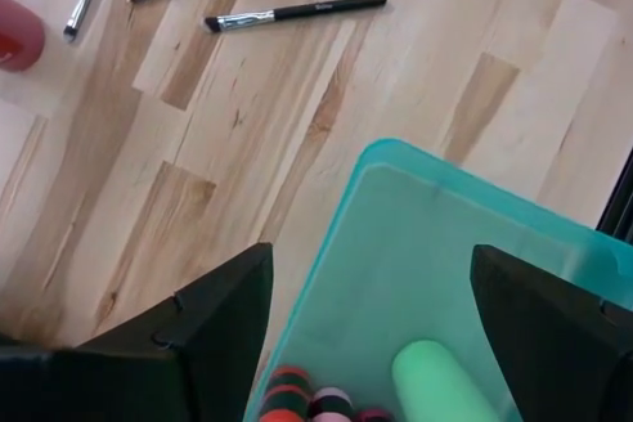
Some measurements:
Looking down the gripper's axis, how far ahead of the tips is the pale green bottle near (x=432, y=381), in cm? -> 10.1 cm
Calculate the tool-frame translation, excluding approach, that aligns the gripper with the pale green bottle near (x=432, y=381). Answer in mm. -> Right by 51 mm, then down by 137 mm
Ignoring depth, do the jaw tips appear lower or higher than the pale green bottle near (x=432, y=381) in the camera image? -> Higher
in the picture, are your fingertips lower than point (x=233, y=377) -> No
